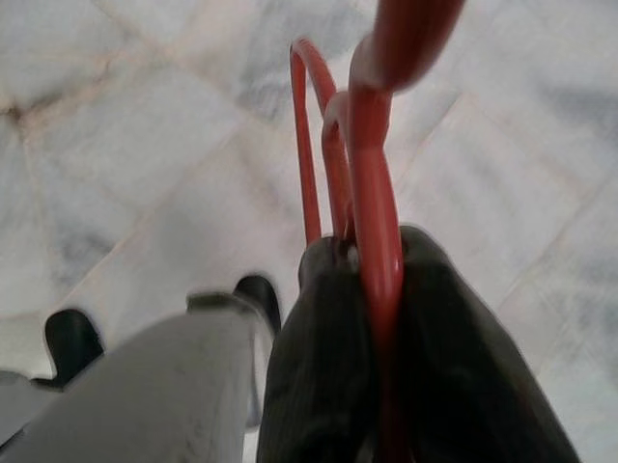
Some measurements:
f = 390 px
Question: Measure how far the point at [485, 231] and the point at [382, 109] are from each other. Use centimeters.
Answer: Roughly 62.4 centimeters in a straight line.

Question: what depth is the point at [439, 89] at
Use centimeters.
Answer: The camera is 62.6 centimeters from the point at [439, 89].

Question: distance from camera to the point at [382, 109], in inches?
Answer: The depth is 2.7 inches.

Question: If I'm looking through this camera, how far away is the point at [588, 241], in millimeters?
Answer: The camera is 643 millimeters from the point at [588, 241].

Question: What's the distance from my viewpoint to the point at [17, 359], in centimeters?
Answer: Roughly 59.4 centimeters from the viewpoint.

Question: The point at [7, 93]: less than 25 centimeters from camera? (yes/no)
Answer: No.

